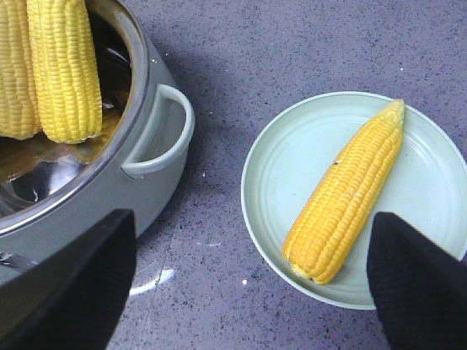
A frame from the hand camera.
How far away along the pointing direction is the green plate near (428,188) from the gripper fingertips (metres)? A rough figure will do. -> about 0.23 m
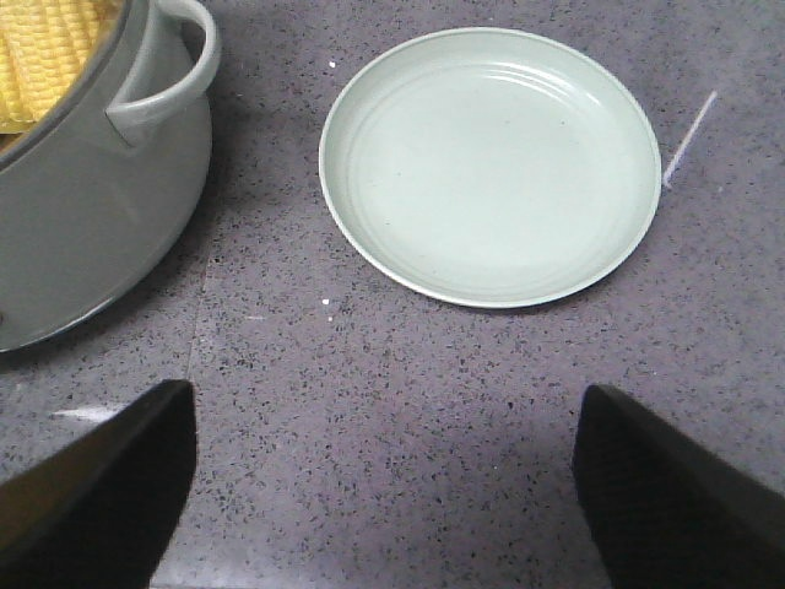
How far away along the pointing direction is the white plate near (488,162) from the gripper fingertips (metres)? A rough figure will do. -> about 0.27 m
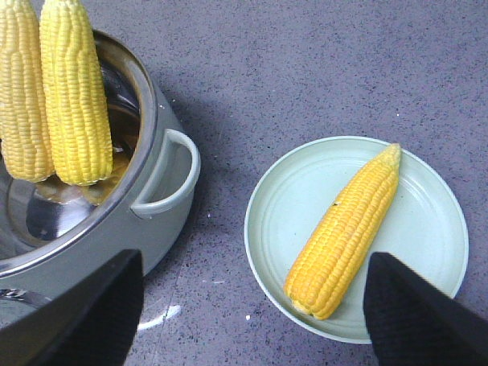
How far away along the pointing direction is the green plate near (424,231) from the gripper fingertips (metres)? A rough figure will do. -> about 0.23 m
